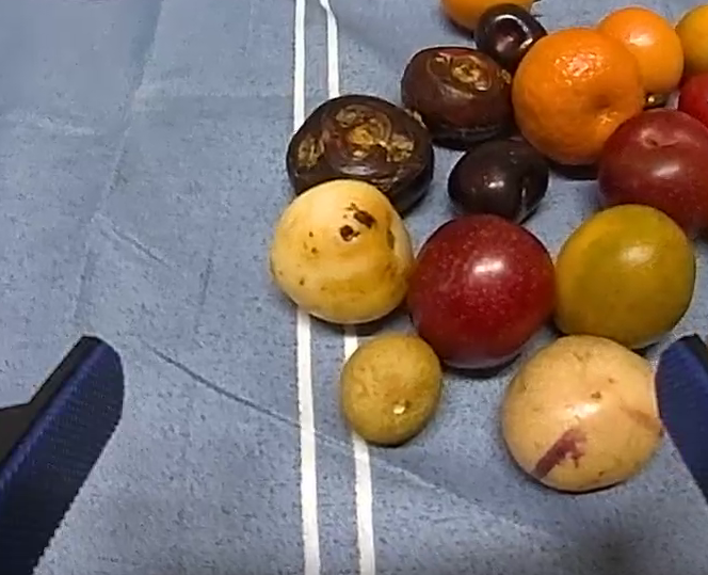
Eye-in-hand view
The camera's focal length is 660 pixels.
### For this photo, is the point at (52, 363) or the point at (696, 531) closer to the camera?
The point at (696, 531)

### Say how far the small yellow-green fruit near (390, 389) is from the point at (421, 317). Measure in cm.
2.1 centimeters

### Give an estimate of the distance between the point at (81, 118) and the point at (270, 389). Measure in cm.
13.6 centimeters

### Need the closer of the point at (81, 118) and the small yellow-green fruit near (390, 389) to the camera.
The small yellow-green fruit near (390, 389)

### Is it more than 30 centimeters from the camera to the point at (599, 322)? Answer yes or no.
No

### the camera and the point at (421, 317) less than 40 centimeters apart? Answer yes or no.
Yes

